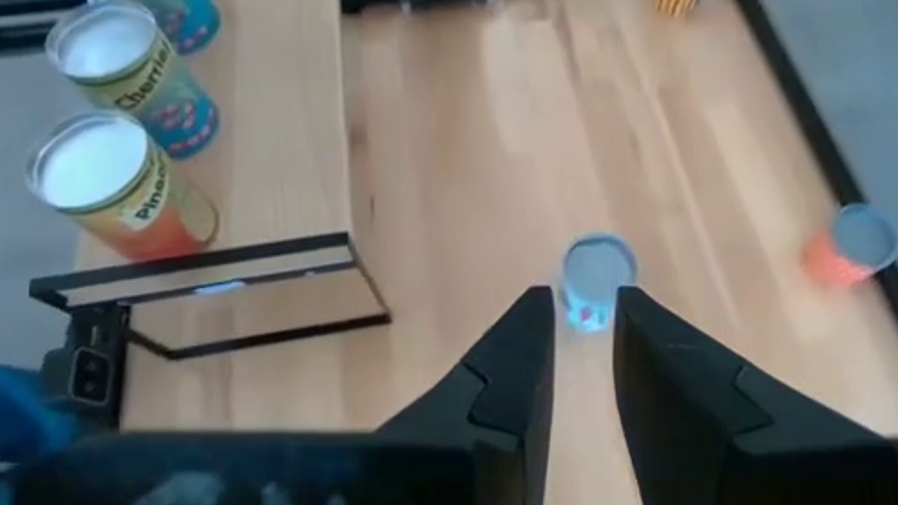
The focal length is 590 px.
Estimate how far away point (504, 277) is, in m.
0.573
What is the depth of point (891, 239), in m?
0.537
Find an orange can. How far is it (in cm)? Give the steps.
Position in the image: (105, 178)
Endpoints: (85, 228), (165, 155)
Apparent size = sqrt((165 - 85)**2 + (228 - 155)**2) = 108 px
True size ~ 6.0 cm
Distance = focal length * true size / apparent size = 590 * 6.0 / 108 = 32.8 cm
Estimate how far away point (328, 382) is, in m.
0.524
